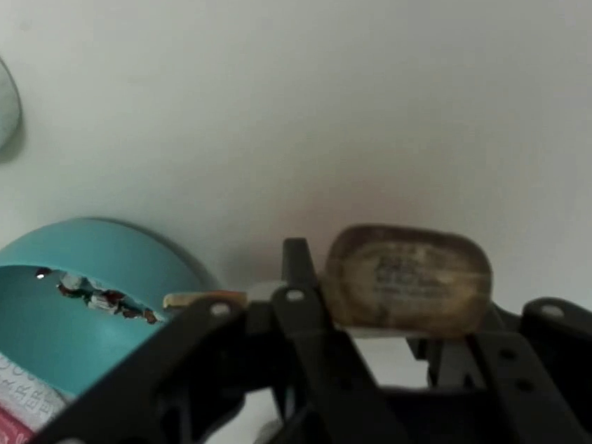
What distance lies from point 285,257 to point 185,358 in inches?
2.45

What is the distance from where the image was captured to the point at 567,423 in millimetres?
82

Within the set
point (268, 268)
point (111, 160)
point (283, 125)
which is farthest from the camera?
point (268, 268)

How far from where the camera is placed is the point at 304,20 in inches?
8.80

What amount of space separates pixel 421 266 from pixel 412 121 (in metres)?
0.152

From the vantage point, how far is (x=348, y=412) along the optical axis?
8.2 centimetres

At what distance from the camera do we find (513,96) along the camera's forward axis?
0.770ft

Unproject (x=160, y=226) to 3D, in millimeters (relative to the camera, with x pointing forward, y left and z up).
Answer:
(339, 91, -3)

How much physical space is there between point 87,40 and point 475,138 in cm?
19.6

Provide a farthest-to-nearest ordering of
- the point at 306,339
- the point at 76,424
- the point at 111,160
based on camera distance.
the point at 111,160, the point at 306,339, the point at 76,424

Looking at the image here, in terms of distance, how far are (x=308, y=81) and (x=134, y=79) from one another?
0.092m

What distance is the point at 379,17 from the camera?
0.715 feet

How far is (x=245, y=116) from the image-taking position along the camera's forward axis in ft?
0.864

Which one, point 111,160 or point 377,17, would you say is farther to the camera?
point 111,160

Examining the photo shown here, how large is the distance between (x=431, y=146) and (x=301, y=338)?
0.179 m

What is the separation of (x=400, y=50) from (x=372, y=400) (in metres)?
0.178

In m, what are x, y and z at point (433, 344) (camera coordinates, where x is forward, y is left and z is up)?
(0.132, -0.034, -0.030)

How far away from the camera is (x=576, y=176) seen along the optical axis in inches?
10.16

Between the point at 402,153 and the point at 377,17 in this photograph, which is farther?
the point at 402,153

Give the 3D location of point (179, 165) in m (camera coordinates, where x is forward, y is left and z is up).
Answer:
(0.297, 0.068, 0.033)

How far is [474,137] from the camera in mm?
252

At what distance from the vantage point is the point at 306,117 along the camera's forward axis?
25.8 centimetres

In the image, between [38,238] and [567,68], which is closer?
[567,68]
